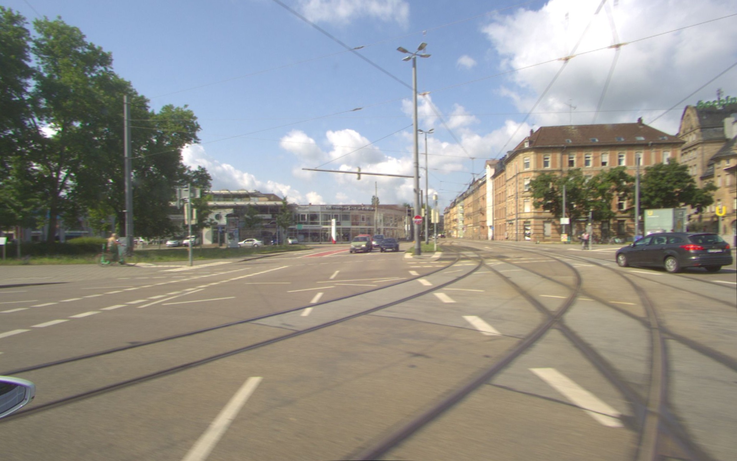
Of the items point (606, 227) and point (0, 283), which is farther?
point (606, 227)

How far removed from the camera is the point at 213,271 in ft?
54.7

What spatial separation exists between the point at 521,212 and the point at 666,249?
5344cm

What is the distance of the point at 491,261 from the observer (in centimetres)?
2062

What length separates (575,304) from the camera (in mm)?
8007

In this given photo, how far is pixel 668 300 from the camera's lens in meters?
8.32

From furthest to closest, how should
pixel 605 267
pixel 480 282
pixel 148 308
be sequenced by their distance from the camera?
pixel 605 267 → pixel 480 282 → pixel 148 308

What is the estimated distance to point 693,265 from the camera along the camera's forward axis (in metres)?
13.1

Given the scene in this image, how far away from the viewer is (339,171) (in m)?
27.0

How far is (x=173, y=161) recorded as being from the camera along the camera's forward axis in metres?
40.9

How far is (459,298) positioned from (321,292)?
359cm

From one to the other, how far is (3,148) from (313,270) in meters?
27.5

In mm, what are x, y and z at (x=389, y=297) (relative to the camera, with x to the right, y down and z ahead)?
(484, 1401, 9145)

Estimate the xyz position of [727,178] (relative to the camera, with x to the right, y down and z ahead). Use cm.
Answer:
(6197, -985, 6504)

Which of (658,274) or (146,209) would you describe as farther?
(146,209)

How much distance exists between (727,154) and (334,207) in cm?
6970

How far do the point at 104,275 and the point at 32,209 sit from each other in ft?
39.1

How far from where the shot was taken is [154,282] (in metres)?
12.4

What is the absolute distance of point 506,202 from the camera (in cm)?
7442

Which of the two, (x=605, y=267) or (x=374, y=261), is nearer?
(x=605, y=267)

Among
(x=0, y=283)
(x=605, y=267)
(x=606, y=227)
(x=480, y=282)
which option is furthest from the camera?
(x=606, y=227)

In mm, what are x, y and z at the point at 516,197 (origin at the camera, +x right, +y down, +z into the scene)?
(26056, -6809, 66531)

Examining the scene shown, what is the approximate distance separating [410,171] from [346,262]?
899 cm
